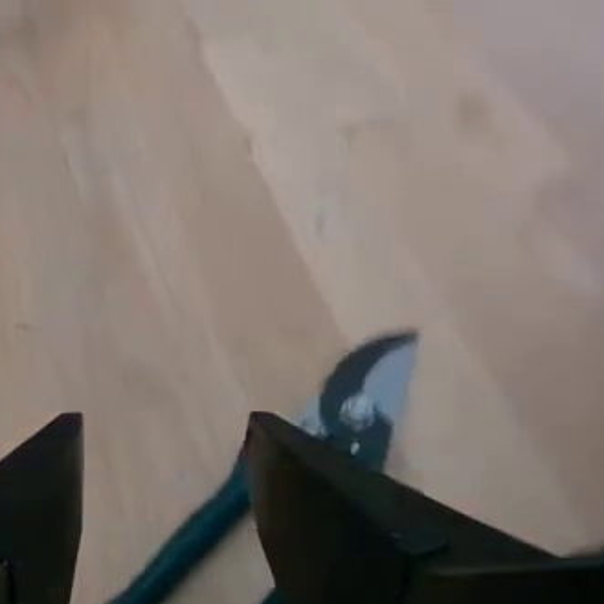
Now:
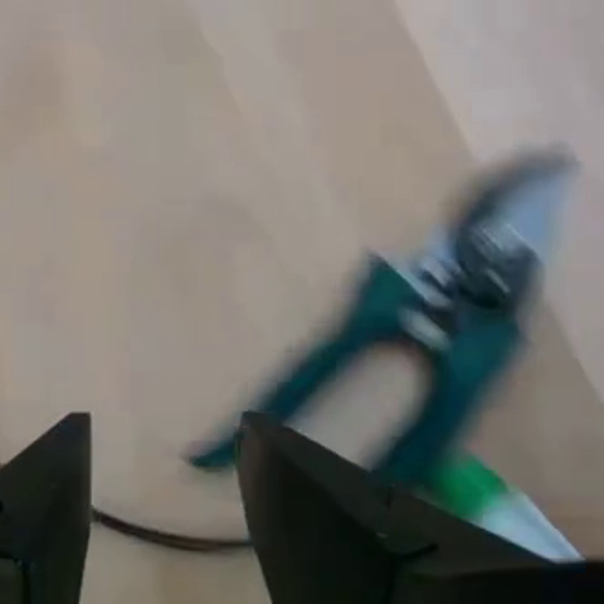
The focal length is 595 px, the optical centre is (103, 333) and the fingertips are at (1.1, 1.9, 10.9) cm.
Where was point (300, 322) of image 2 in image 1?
[198, 482]
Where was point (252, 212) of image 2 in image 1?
[159, 377]
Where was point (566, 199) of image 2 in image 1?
[414, 368]
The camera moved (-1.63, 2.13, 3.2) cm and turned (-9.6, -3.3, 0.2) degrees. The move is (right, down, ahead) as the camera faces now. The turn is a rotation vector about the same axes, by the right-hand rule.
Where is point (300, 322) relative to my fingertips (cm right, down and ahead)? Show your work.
In image 1: (198, 482)
Lens distortion: small
With the camera's turn undone = (198, 482) rotated by (9.6, 3.3, -0.2) degrees = (231, 380)
Disparity in x = 231 − 300 = -69 px
Pixels from centre = 231 − 103 = 128 px
Depth = (focal length × move right − pixels from centre × move ahead) ÷ disparity = (595 × (-1.63) − 128 × 3.2) ÷ (-69) = (-969.85 − 409.6) ÷ (-69) = -1379.45 ÷ (-69) = 20.0 cm
Right of the camera = (x − centre x) × depth ÷ focal length = (300 − 103) × 20.0 ÷ 595 = 6.6 cm
Down from the camera = (y − centre y) × depth ÷ focal length = (322 − 333) × 20.0 ÷ 595 = -0.4 cm
From the fingertips = (right, down, depth) − fingertips = (6.6, -0.4, 20.0) − (1.1, 1.9, 10.9) = (5.5, -2.3, 9.1) cm
Between the fingers? no
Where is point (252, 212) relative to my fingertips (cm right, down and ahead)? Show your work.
In image 1: (159, 377)
Lens distortion: small
With the camera's turn undone = (159, 377) rotated by (9.6, 3.3, -0.2) degrees = (194, 277)
Disparity in y = 277 − 212 = 65 px
Pixels from centre = 277 − 333 = -56 px
Depth = (focal length × move down − pixels from centre × move ahead) ÷ disparity = (595 × 2.13 − (-56) × 3.2) ÷ 65 = (1267.35 − (-179.2)) ÷ 65 = 1446.55 ÷ 65 = 22.3 cm
Right of the camera = (x − centre x) × depth ÷ focal length = (252 − 103) × 22.3 ÷ 595 = 5.6 cm
Down from the camera = (y − centre y) × depth ÷ focal length = (212 − 333) × 22.3 ÷ 595 = -4.5 cm
From the fingertips = (right, down, depth) − fingertips = (5.6, -4.5, 22.3) − (1.1, 1.9, 10.9) = (4.5, -6.4, 11.4) cm
Between the fingers? no
